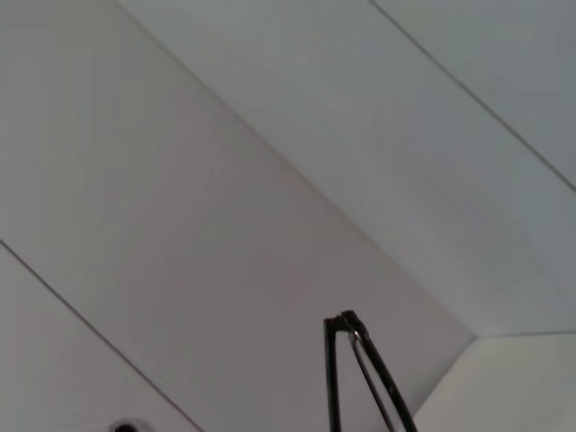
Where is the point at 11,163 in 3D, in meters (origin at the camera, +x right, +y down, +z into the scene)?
(-0.429, -0.083, 0.835)

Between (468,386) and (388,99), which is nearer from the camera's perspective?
(388,99)

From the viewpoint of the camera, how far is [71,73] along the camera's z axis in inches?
33.23

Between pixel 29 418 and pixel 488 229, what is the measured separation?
695 millimetres

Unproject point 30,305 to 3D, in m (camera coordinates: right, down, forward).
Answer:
(-0.395, 0.131, 0.824)

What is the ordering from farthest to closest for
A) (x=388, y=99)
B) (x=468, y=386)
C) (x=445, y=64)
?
(x=468, y=386), (x=388, y=99), (x=445, y=64)

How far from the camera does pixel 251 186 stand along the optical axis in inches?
33.66

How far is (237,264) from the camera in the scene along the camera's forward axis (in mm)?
848

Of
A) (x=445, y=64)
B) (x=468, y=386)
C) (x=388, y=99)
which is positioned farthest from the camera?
(x=468, y=386)

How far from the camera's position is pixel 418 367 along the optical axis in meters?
0.854

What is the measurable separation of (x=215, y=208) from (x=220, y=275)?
0.106 meters

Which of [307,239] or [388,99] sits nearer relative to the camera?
[388,99]

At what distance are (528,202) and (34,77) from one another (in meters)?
0.723

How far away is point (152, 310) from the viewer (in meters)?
0.838

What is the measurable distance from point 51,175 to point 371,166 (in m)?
0.488

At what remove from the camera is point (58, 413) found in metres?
0.813

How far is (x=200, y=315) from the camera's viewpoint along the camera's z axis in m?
0.841

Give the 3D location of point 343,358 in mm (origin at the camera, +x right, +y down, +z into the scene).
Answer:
(77, 219, 850)

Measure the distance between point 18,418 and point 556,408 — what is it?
0.722 m

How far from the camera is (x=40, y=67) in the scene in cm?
84.2

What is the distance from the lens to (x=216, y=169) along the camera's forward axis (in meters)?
0.853

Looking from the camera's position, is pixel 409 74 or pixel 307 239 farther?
pixel 307 239

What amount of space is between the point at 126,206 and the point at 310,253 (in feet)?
0.960
